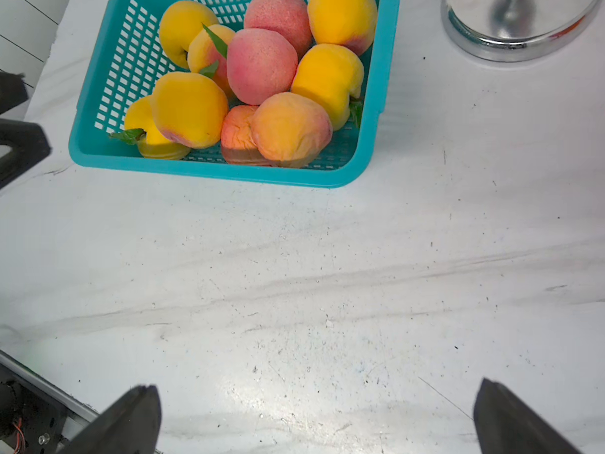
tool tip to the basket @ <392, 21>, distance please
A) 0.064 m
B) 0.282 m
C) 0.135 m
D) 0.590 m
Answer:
B
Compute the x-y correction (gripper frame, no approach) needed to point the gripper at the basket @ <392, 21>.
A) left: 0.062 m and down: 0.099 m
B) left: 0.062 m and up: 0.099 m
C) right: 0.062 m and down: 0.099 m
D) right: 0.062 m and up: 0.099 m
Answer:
D
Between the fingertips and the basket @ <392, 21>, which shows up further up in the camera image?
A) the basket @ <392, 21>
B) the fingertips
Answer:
A
